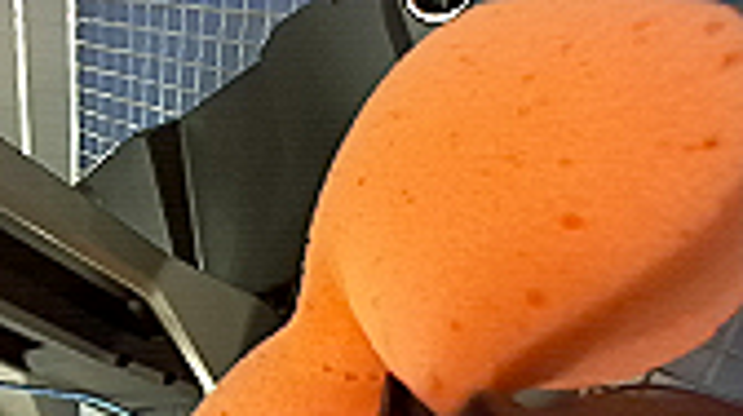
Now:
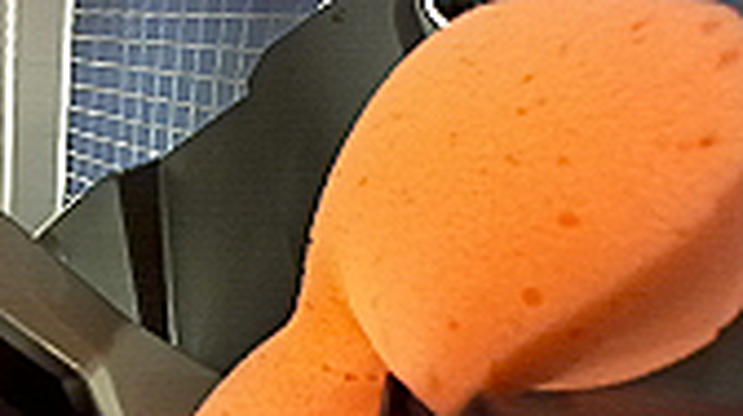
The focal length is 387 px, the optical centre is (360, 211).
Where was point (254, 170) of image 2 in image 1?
[265, 130]
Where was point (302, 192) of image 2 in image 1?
[308, 149]
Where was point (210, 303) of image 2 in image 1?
[231, 241]
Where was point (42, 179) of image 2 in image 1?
[56, 134]
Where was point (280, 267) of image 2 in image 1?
[290, 211]
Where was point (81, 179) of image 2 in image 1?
[93, 134]
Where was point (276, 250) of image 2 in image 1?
[286, 197]
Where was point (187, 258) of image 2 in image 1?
[210, 205]
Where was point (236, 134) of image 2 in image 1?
[249, 99]
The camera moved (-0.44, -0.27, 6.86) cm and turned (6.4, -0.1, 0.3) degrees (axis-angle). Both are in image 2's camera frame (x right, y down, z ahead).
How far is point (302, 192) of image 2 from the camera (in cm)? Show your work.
Same point in image 1: (308, 149)
Lens distortion: small
Corrected for the turn = (308, 149) rotated by (-6.4, 0.1, -0.3) degrees = (309, 193)
Shift in x = 309 - 302 = 7 px, too small to triangulate
Estimated depth ≈ 26.8 cm
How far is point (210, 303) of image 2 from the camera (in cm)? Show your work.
Same point in image 1: (231, 241)
Lens distortion: small
Corrected for the turn = (231, 241) rotated by (-6.4, 0.1, -0.3) degrees = (230, 286)
Shift in x = 230 - 210 = 20 px
Pixels from centre = 230 - 360 = -130 px
Depth = (focal length * move right - pixels from centre * move ahead) / shift = (387 * (-0.44) - (-130) * 6.86) / 20 = (-170.28 - (-891.8)) / 20 = 721.52 / 20 = 36.1 cm
